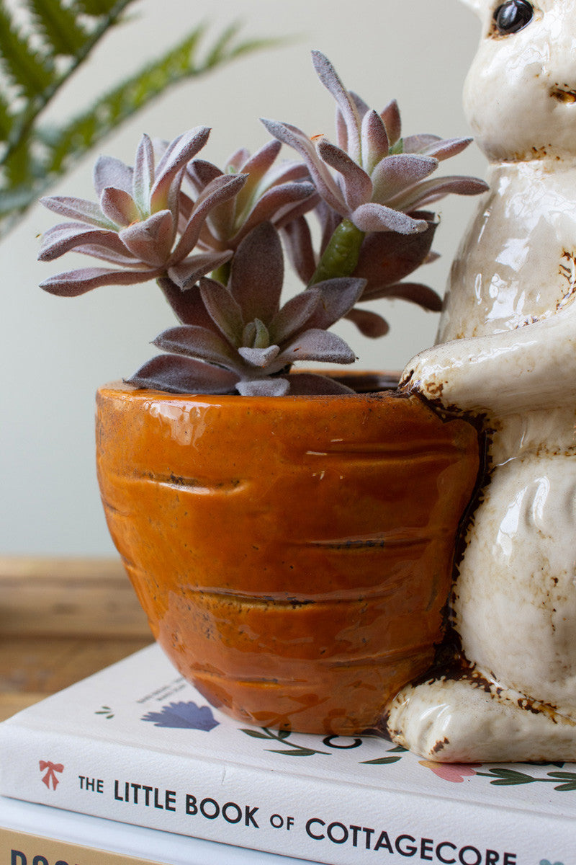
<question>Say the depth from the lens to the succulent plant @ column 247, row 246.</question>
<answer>377 mm</answer>
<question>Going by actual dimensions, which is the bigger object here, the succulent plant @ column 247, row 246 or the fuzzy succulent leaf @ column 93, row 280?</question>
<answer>the succulent plant</answer>
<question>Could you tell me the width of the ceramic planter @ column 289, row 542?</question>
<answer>113 mm</answer>
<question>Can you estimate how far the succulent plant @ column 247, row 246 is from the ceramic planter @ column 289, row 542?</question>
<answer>94 mm</answer>
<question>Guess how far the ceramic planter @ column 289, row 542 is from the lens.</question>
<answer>345 mm</answer>
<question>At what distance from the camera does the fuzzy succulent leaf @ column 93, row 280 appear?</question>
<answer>364 mm</answer>
